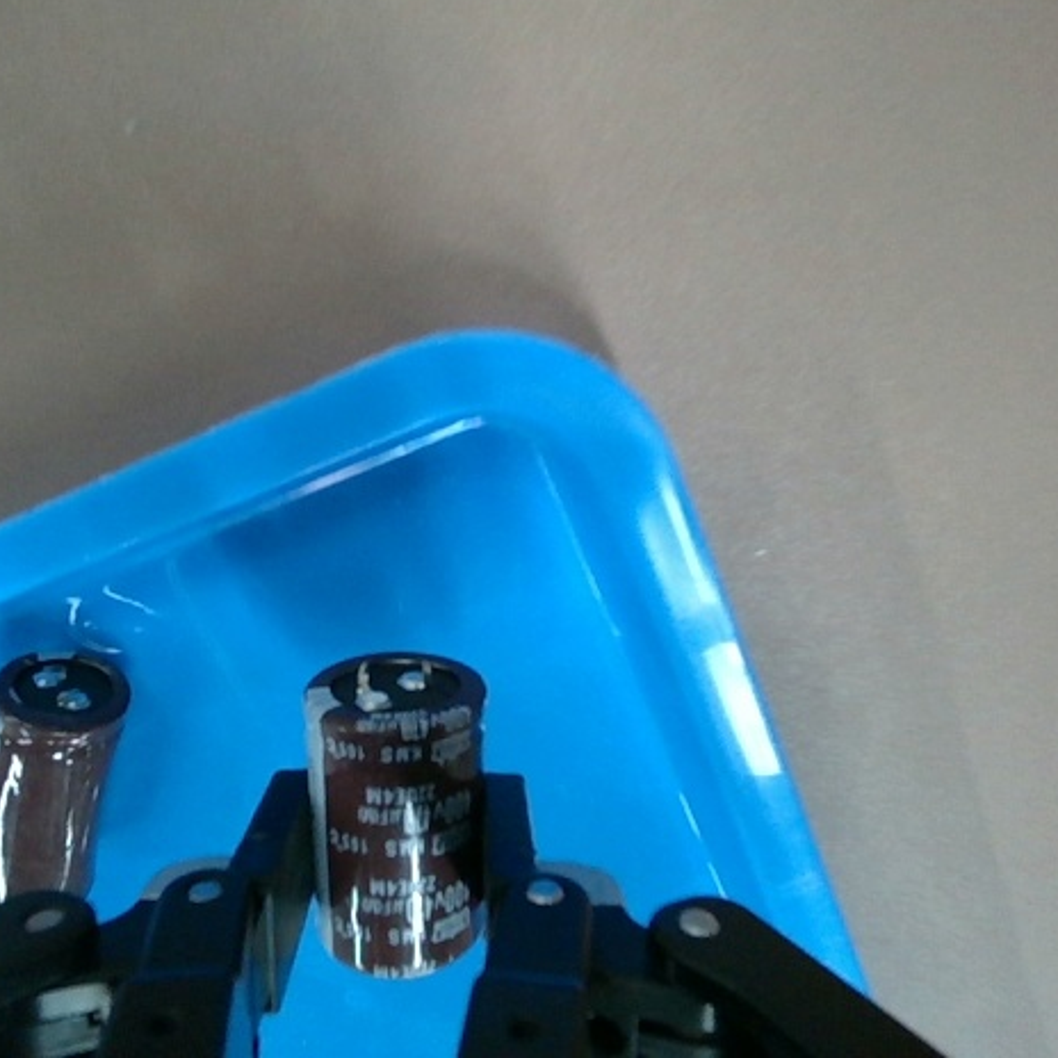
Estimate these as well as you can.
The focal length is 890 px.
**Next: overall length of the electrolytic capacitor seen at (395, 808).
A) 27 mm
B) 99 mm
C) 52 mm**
C

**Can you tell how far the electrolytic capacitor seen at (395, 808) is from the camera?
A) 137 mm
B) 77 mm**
A

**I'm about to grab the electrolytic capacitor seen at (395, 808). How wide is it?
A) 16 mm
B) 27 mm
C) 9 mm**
B

